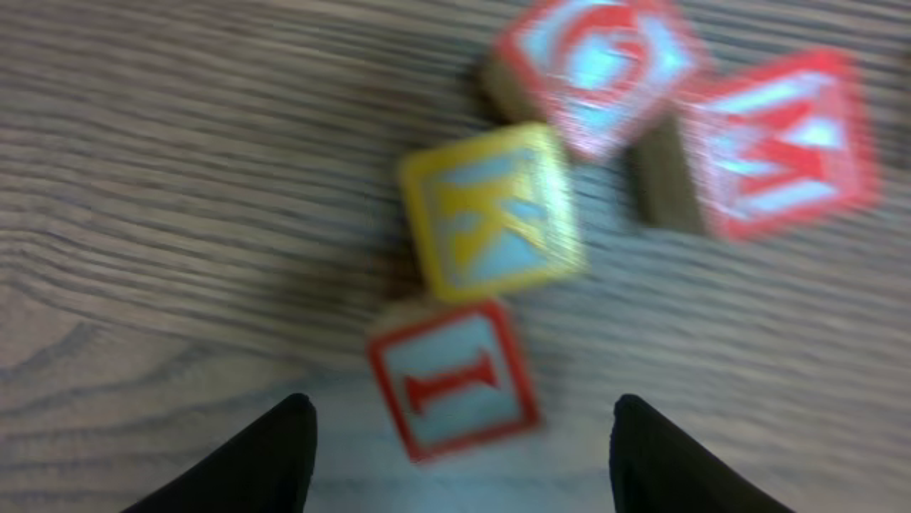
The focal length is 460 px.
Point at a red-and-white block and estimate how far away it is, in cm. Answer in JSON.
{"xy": [447, 358], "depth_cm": 9.4}
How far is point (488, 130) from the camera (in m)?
0.12
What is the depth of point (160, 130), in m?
0.12
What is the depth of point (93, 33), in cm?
11.6
